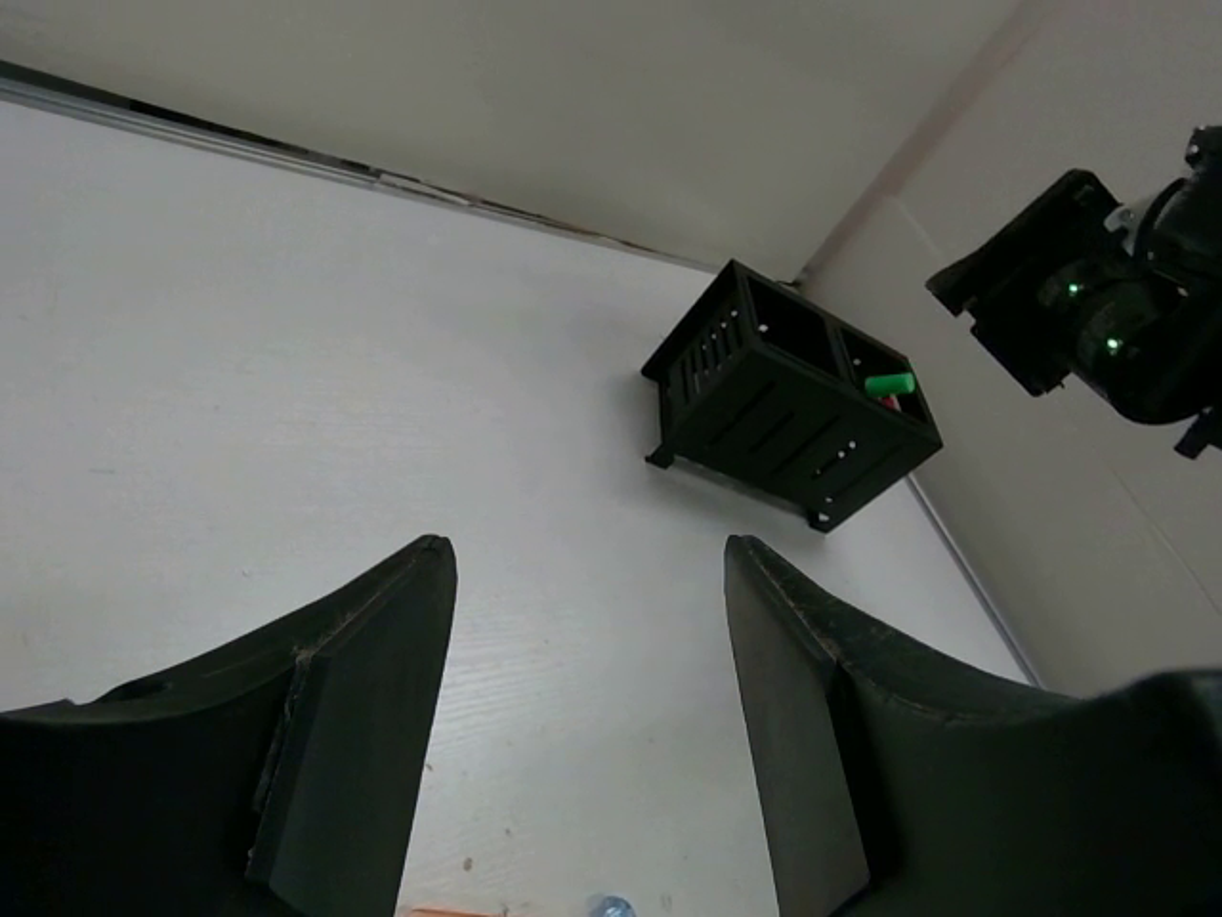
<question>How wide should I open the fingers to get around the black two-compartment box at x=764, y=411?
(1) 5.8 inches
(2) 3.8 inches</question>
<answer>(1)</answer>
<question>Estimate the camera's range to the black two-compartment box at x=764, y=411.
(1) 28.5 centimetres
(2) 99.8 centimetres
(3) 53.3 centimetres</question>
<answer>(3)</answer>
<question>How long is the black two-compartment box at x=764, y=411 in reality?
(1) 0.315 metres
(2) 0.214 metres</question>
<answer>(2)</answer>
